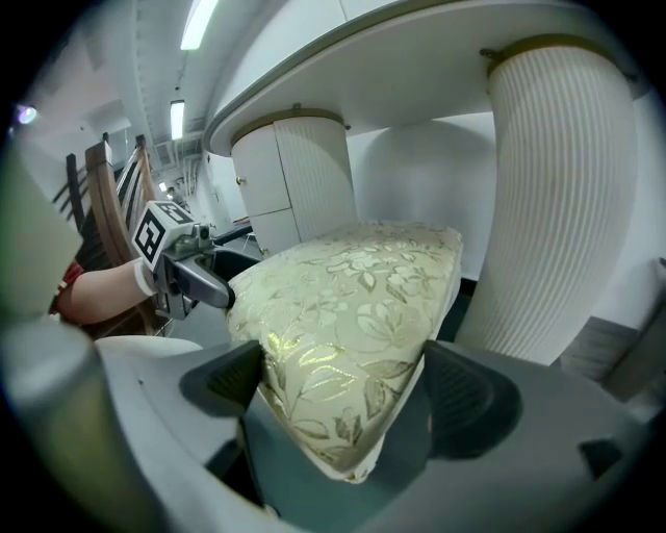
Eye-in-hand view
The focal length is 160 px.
Operator: depth from camera for point (240,211)
Robot: ~206.3 cm.
Operator: Work out how far point (362,204) is from the camera's viewpoint.
Robot: ~80.0 cm.
Operator: What's nearer the camera in this picture, point (218,178) or point (356,136)?
Robot: Point (356,136).
